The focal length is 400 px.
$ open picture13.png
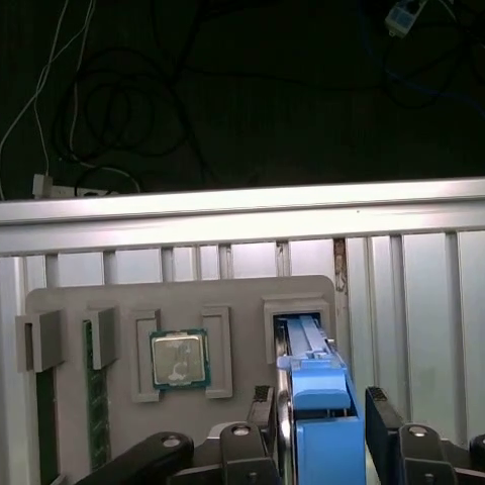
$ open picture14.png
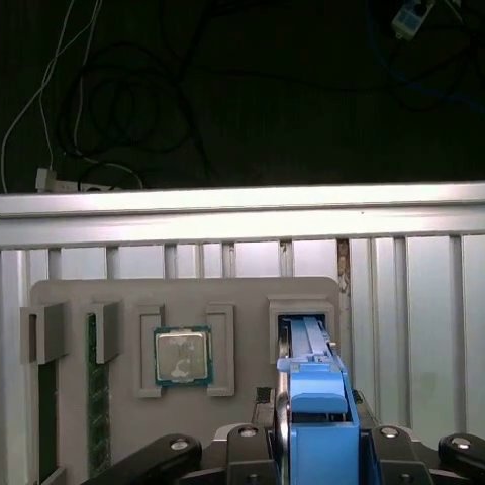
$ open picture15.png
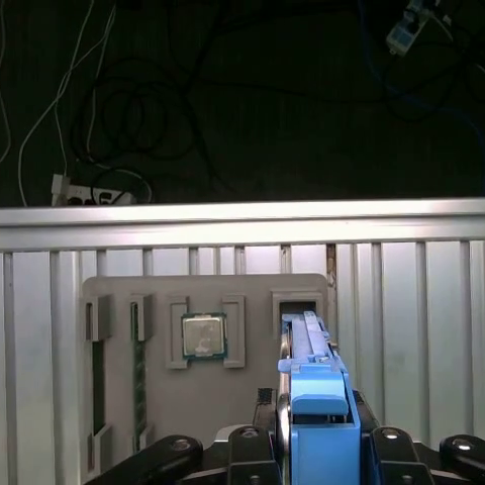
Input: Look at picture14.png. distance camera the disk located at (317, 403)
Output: around 12.2 centimeters
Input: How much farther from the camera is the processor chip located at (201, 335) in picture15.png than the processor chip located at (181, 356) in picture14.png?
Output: 7.1 centimeters
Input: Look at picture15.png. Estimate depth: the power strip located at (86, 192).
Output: around 114.7 centimeters
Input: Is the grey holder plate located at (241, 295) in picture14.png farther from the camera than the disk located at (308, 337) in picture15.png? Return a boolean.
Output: true
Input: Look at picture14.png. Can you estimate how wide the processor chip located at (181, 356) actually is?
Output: around 3.7 centimeters
